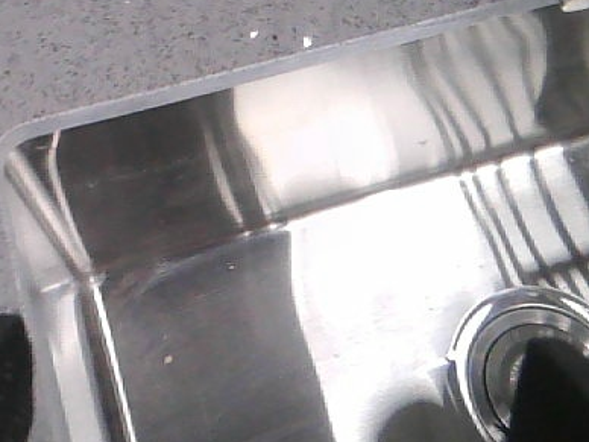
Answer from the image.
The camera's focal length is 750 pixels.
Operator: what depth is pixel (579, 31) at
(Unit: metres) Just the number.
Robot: 0.424
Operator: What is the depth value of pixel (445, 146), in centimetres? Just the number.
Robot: 51.0
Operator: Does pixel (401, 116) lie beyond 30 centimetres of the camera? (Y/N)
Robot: Y.
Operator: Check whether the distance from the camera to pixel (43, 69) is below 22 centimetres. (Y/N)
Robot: N.
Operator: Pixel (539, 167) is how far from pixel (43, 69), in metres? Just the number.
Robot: 0.358
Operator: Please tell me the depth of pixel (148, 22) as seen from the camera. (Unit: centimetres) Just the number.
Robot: 36.7
